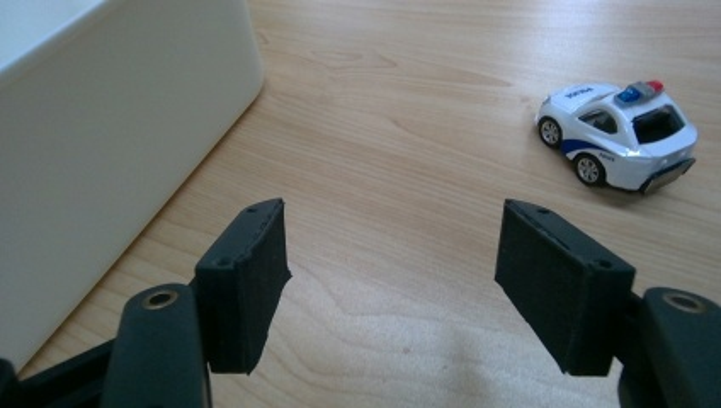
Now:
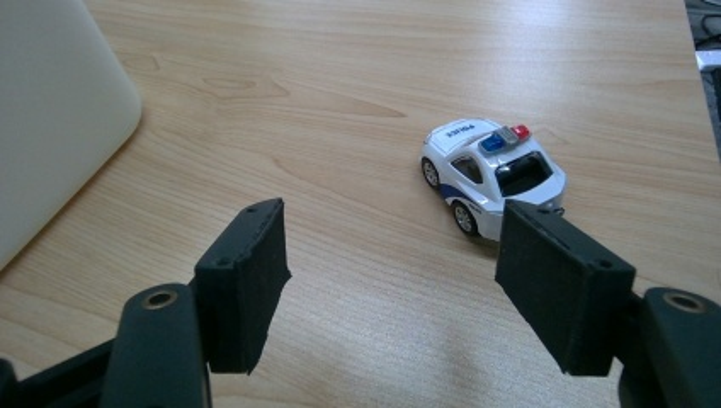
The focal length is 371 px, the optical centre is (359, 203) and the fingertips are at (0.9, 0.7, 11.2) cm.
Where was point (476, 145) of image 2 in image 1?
[610, 99]
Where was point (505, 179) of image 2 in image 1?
[641, 128]
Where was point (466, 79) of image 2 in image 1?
[565, 53]
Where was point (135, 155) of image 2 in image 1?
[261, 116]
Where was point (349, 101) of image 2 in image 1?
[455, 71]
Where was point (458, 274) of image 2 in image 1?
[584, 219]
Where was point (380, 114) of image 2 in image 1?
[487, 83]
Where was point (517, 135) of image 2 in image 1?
[653, 88]
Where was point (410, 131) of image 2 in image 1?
[519, 98]
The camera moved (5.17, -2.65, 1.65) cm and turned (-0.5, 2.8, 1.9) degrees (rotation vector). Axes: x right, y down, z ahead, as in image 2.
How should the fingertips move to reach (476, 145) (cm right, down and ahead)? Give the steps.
In image 1: (610, 99)
Lens distortion: small
Without the rotation = (610, 99) rotated by (0.5, -2.8, -1.9) degrees = (582, 91)
Disparity in x = 582 − 476 = 106 px
Pixels from centre = 582 − 359 = 223 px
Depth = (focal length × move right − pixels from centre × move ahead) ÷ disparity = (371 × 5.17 − 223 × 1.65) ÷ 106 = (1918.07 − 367.95) ÷ 106 = 1550.12 ÷ 106 = 14.6 cm
Right of the camera = (x − centre x) × depth ÷ focal length = (476 − 359) × 14.6 ÷ 371 = 4.6 cm
Down from the camera = (y − centre y) × depth ÷ focal length = (145 − 203) × 14.6 ÷ 371 = -2.3 cm
From the fingertips = (right, down, depth) − fingertips = (4.6, -2.3, 14.6) − (0.9, 0.7, 11.2) = (3.7, -3.0, 3.4) cm
Would closing now pinch that exact spot? no
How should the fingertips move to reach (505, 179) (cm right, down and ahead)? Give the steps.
In image 1: (641, 128)
Lens distortion: small
Without the rotation = (641, 128) rotated by (0.5, -2.8, -1.9) degrees = (611, 119)
Disparity in x = 611 − 505 = 106 px
Pixels from centre = 611 − 359 = 252 px
Depth = (focal length × move right − pixels from centre × move ahead) ÷ disparity = (371 × 5.17 − 252 × 1.65) ÷ 106 = (1918.07 − 415.8) ÷ 106 = 1502.27 ÷ 106 = 14.2 cm
Right of the camera = (x − centre x) × depth ÷ focal length = (505 − 359) × 14.2 ÷ 371 = 5.6 cm
Down from the camera = (y − centre y) × depth ÷ focal length = (179 − 203) × 14.2 ÷ 371 = -0.9 cm
From the fingertips = (right, down, depth) − fingertips = (5.6, -0.9, 14.2) − (0.9, 0.7, 11.2) = (4.7, -1.6, 3.0) cm
Would closing now pinch that exact spot? no
